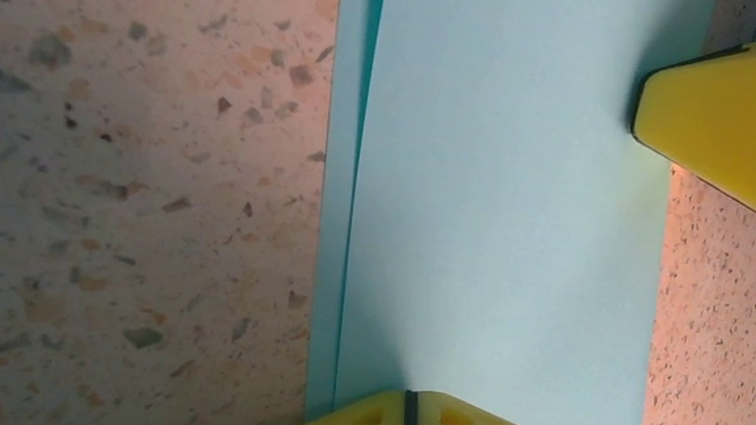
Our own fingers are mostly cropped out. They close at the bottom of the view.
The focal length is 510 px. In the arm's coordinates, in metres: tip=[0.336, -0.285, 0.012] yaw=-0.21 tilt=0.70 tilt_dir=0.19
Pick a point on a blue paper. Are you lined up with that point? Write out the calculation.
Blue paper: pixel (511, 201)
Going straight down, the gripper lands at: (402, 413)
Error right in the picture ≈ 0.027 m
Error up in the picture ≈ 0.037 m
Picture right, in the arm's axes = (cos(yaw), sin(yaw)) = (cos(-0.21), sin(-0.21)) = (0.978, -0.208)
Picture up, in the arm's axes = (-sin(yaw), cos(yaw)) = (0.208, 0.978)
Move = error right · picture right + error up · picture up = 0.027 · (0.978, -0.208) + 0.037 · (0.208, 0.978) = (0.034, 0.031) m
Goal = tip + move = (0.336, -0.285) + (0.034, 0.031) = (0.370, -0.254) m
Length of the move = √(0.034² + 0.031²) = 0.046 m
Lined up (within 0.02 m)? 0.046 ≥ 0.02, so no
